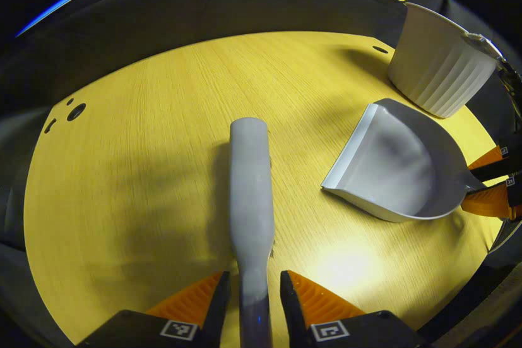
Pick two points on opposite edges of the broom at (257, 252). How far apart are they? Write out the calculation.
True size ~ 2.6 cm
Edges: (234, 253), (271, 252)
Size in the image = sqrt((271 - 234)**2 + (253 - 252)**2) = 37 px
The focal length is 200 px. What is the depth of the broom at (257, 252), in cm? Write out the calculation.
Distance from the camera = focal length * true size / size in the image = 200 * 2.6 / 37 = 14.1 cm
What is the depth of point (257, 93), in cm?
25.6
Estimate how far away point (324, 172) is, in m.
0.204
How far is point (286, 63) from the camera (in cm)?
29.4
